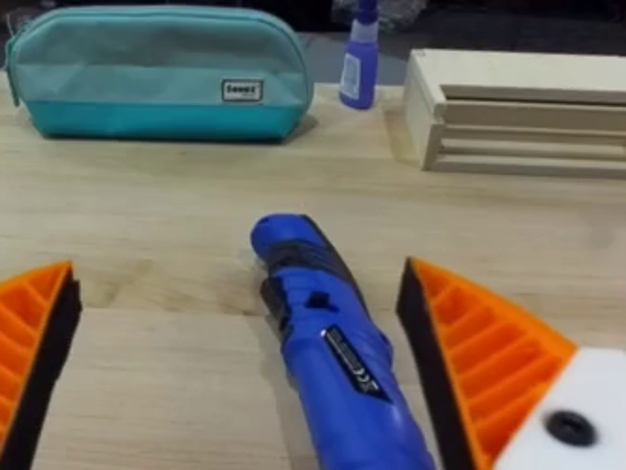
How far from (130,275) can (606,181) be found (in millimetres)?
368

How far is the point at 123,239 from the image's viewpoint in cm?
44.8

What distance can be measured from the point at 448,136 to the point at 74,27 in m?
0.299

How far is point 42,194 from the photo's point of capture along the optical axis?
1.570 feet

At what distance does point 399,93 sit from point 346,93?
0.064 metres

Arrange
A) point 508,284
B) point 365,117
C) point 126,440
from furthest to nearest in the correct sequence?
point 365,117 → point 508,284 → point 126,440

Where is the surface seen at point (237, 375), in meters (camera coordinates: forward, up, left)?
(0.367, -0.075, 0.041)

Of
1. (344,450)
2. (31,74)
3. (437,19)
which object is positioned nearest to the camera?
(344,450)

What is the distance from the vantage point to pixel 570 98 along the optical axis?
554mm

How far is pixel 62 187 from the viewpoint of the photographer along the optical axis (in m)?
0.489

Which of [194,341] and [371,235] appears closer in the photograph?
[194,341]

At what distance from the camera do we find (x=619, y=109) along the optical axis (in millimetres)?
545

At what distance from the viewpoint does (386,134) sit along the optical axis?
0.589 meters

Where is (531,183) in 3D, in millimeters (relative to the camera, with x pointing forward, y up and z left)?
(545, 39, -163)

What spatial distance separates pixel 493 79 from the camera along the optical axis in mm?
552

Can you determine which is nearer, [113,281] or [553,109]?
[113,281]

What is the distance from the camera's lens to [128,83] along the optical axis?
0.533 metres

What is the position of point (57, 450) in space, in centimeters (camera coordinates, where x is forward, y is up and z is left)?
(31.8, -10.4, 12.3)

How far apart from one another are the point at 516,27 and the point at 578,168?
264.1 centimetres

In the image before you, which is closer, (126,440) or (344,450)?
(344,450)

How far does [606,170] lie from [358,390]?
0.337 metres

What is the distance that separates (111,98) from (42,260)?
6.62 inches

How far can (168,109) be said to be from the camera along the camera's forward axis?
541mm
